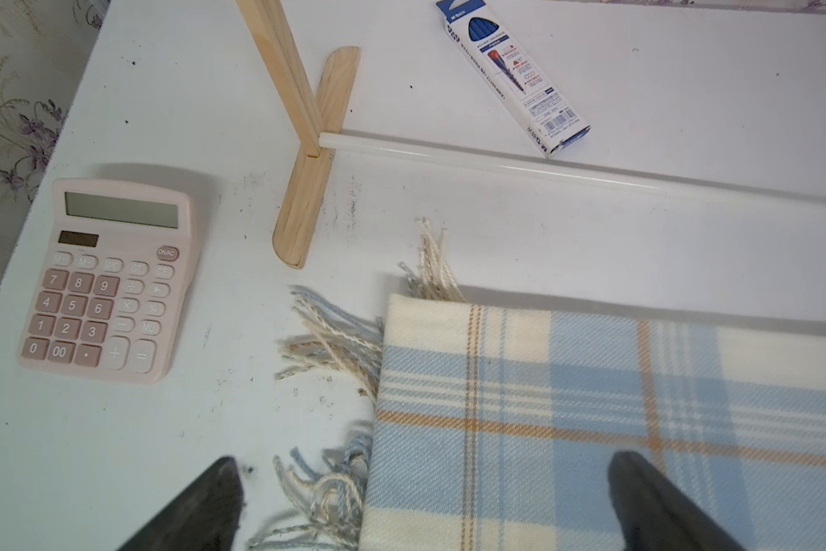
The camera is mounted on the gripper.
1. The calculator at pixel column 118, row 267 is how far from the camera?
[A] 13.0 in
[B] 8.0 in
[A]
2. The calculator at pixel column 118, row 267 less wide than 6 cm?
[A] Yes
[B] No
[B]
